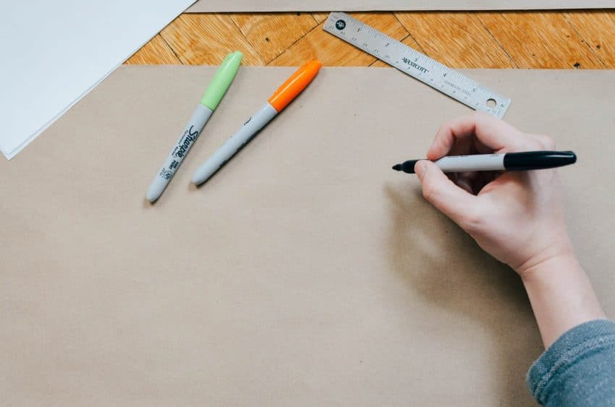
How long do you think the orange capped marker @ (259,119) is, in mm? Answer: 142 millimetres or so.
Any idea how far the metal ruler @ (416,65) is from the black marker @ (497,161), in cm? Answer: Roughly 12.4 centimetres.
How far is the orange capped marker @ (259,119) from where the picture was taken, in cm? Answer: I'd say 53.1 centimetres.
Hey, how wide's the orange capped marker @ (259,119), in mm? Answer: Best guess: 12 millimetres.
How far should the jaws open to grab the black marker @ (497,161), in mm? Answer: The black marker @ (497,161): about 11 millimetres.
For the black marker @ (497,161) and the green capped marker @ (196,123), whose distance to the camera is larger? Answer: That's the green capped marker.
